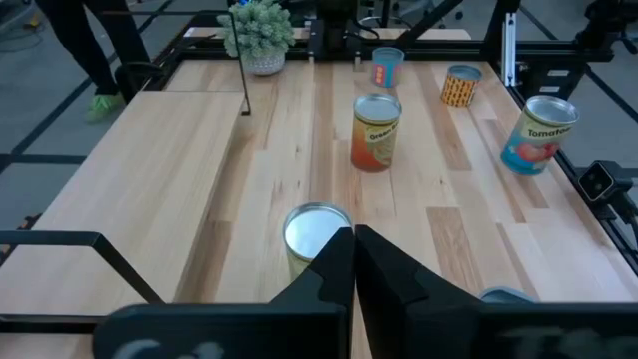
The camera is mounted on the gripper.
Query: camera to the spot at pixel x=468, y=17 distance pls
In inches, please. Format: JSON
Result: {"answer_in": 116.8}
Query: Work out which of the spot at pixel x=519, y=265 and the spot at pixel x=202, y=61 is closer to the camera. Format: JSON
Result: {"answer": "spot at pixel x=519, y=265"}
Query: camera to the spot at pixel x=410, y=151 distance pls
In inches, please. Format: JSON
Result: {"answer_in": 21.0}
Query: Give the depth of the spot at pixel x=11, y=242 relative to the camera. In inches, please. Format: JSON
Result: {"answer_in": 8.0}
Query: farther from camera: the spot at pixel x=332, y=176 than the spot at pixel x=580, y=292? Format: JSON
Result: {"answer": true}
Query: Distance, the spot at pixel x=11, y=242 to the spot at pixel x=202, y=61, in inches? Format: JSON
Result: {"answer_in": 25.2}
